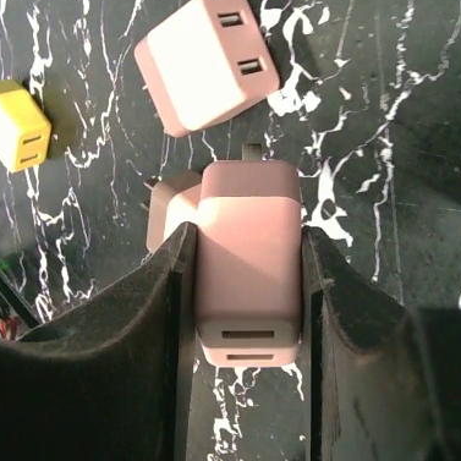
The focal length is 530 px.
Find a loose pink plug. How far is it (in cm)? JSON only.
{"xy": [208, 62], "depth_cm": 18.4}
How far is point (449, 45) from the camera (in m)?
0.153
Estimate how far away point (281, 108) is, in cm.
20.3
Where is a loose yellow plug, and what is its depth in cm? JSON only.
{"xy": [15, 124], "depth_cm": 32.1}
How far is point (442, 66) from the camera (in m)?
0.156
